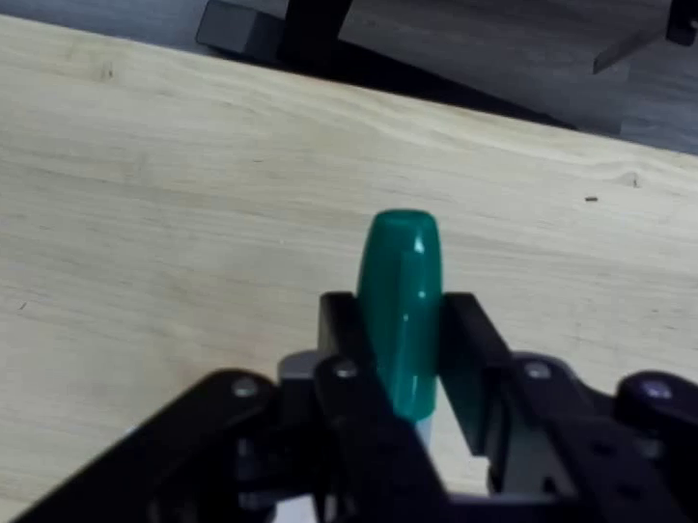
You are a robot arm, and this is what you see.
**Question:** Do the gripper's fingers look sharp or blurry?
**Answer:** Somewhat blurry

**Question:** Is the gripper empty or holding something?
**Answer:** Holding something

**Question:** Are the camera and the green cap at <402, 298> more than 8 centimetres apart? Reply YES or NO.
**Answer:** YES

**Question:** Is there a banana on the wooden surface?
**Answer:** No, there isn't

